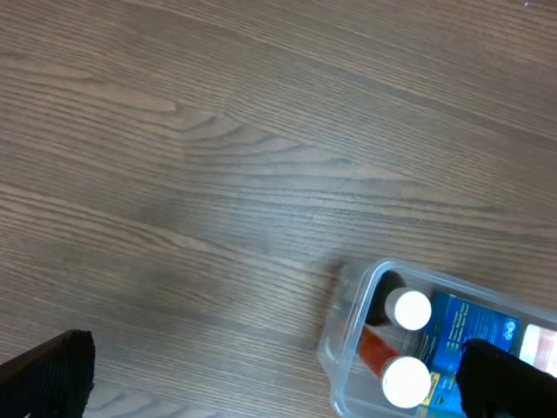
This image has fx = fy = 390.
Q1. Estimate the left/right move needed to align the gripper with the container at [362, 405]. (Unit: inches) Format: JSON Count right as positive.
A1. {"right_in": 3.1}

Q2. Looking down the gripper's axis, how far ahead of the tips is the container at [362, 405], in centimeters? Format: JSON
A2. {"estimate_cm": 16.4}

